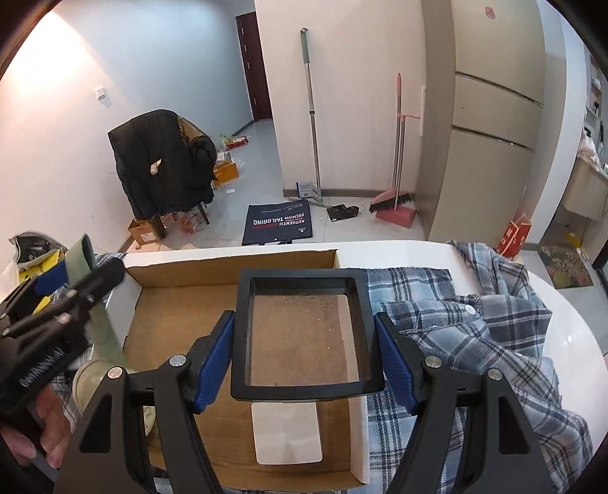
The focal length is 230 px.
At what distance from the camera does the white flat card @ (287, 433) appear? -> 12.1 cm
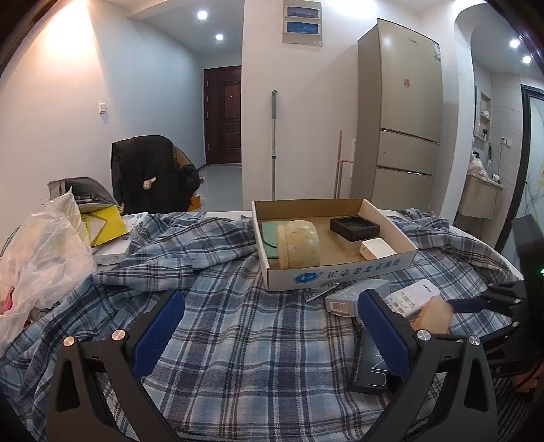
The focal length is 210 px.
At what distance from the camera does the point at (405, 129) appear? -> 101.7 cm
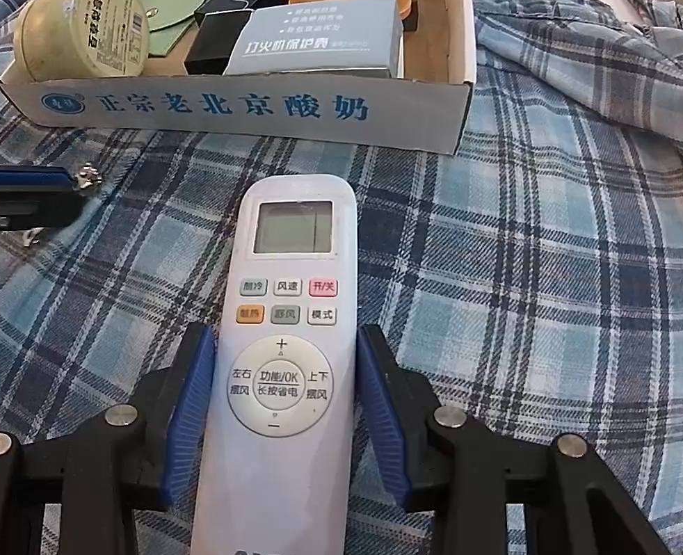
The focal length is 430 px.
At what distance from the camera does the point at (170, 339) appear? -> 13.7 cm
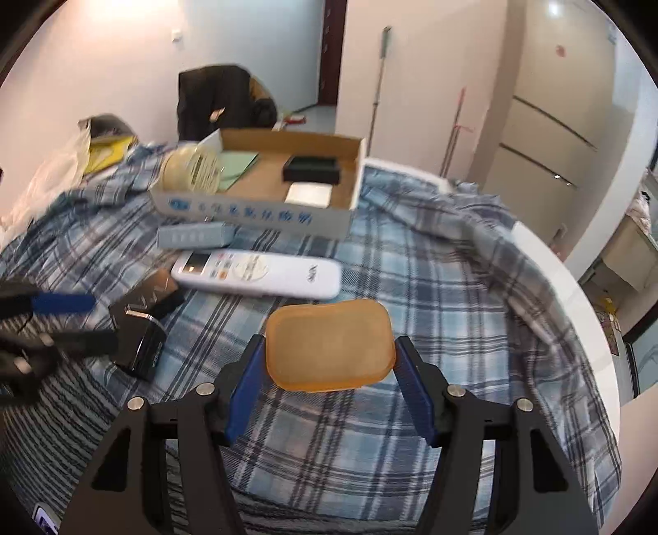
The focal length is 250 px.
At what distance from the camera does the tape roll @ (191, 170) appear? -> 22.2 cm
